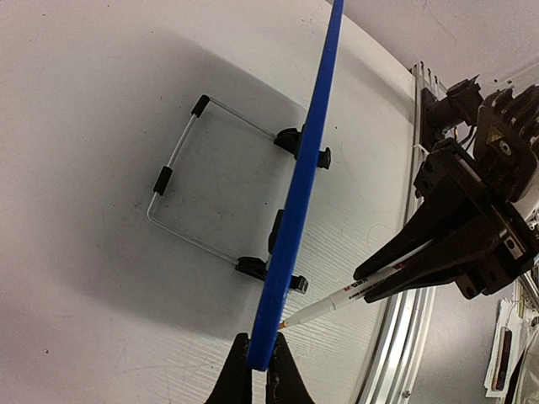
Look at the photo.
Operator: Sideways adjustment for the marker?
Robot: 2.0 inches to the right
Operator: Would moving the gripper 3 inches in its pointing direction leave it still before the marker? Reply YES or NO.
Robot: NO
